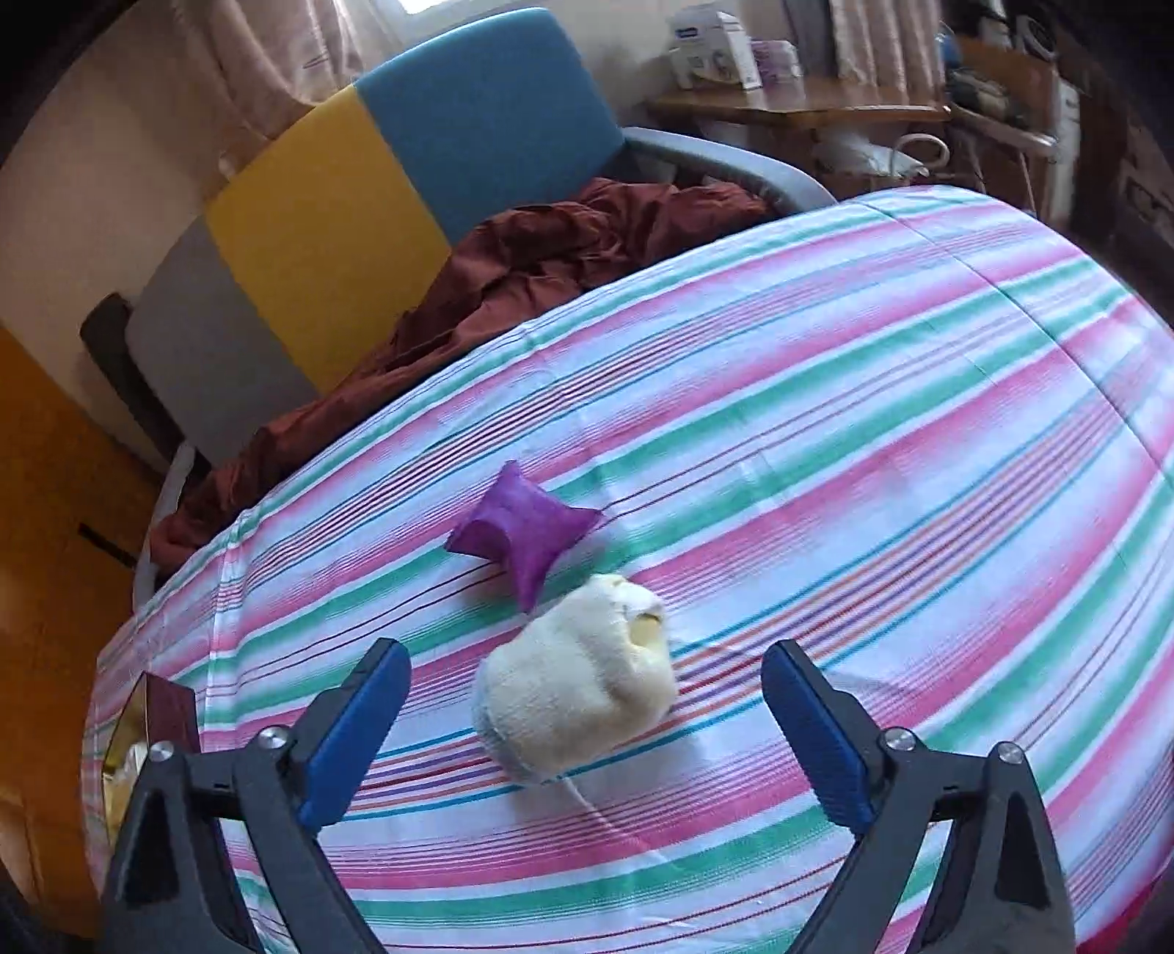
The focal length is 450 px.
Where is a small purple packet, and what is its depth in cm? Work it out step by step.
Pixel: (519, 528)
Edge pixels: (480, 499), (557, 557)
Apparent span = √((557 − 480)² + (557 − 499)²) = 96 px
Actual span ≈ 4.4 cm
Distance = focal length × actual span ÷ apparent span = 450 × 4.4 ÷ 96 = 20.6 cm
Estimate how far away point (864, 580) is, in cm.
15.4
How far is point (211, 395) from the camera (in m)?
0.69
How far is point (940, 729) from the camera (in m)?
0.11
